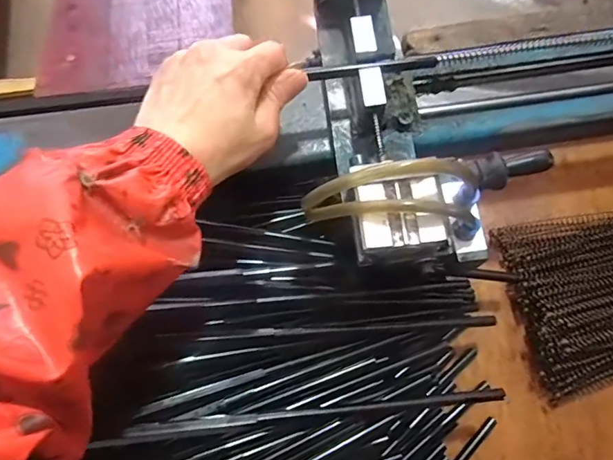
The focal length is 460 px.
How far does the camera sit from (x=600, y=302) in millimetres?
380

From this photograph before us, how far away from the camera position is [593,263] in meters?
0.400

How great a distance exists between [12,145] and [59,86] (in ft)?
0.209

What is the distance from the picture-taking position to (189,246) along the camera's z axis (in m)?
0.271

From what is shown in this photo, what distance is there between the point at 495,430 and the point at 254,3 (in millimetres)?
501

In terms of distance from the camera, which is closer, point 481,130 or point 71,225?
point 71,225

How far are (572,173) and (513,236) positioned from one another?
3.94 inches

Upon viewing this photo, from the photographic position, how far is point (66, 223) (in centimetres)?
20.8

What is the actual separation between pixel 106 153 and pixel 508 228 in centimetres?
34.9

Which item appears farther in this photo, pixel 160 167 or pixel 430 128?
pixel 430 128

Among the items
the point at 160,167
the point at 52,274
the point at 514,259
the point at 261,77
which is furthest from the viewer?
the point at 514,259

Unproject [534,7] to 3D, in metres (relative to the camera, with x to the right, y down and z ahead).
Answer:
(0.257, -0.248, 0.509)

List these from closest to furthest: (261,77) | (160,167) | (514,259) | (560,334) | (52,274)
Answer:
(52,274), (160,167), (261,77), (560,334), (514,259)

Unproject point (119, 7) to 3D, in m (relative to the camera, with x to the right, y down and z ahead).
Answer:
(-0.175, -0.209, 0.456)

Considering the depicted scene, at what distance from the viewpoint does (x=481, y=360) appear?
1.340 ft

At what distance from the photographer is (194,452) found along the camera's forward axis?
12.18 inches

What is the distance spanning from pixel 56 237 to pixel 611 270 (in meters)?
0.427

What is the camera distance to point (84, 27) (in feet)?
1.467

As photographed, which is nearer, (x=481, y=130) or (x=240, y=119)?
(x=240, y=119)

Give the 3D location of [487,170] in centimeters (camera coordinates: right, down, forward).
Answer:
(13.2, -4.3, 32.9)

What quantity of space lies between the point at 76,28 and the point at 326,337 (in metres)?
0.364

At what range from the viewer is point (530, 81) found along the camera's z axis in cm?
46.4

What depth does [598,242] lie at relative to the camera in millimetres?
410
